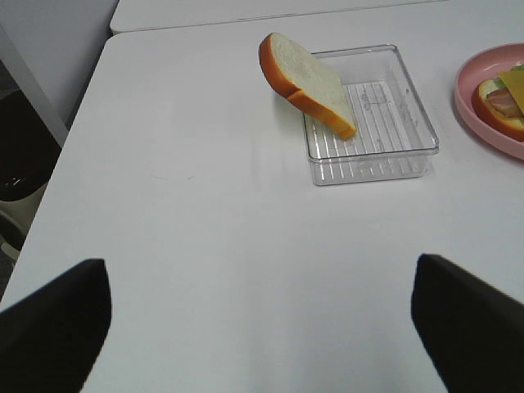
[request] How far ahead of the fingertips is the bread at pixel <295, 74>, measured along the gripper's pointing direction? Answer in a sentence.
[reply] Along where the gripper points, the separation between its tips and the bread at pixel <295, 74> is 35.3cm.
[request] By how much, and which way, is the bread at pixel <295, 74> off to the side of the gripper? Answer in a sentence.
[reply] Relative to the jaws, the side-to-side position of the bread at pixel <295, 74> is 4.4cm to the right.
